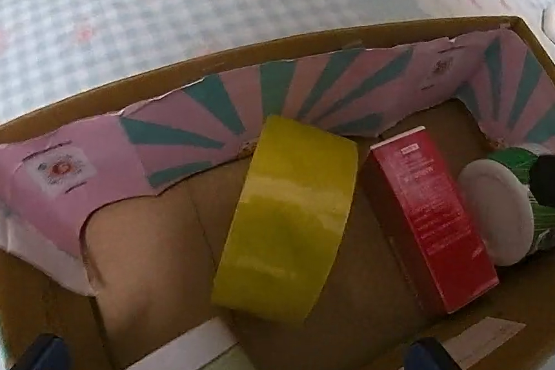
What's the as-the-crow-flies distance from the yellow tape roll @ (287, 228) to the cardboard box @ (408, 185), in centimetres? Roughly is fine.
About 10 cm.
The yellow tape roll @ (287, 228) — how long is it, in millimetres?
About 81 mm.
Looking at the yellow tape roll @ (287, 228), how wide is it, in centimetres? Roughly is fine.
About 4 cm.
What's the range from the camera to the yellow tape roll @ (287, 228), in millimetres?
About 145 mm.
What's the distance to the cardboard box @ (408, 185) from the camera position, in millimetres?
About 202 mm.
